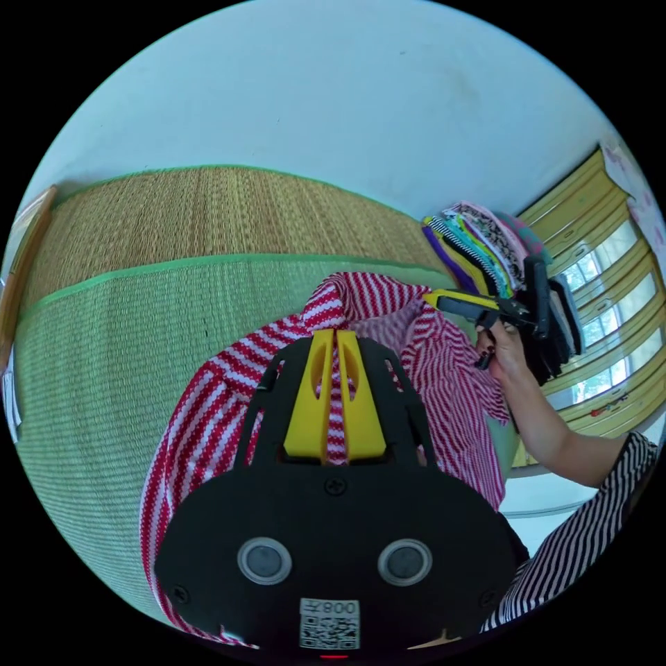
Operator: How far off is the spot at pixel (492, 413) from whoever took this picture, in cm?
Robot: 40.9cm
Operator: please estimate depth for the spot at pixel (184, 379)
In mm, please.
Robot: 150mm
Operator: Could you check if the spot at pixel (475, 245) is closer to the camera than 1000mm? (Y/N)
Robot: Y
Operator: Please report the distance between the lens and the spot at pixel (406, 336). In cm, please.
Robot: 32.5cm
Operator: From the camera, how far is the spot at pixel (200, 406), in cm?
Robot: 14.6cm
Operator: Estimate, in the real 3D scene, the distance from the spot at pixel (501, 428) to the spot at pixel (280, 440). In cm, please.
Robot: 68.8cm
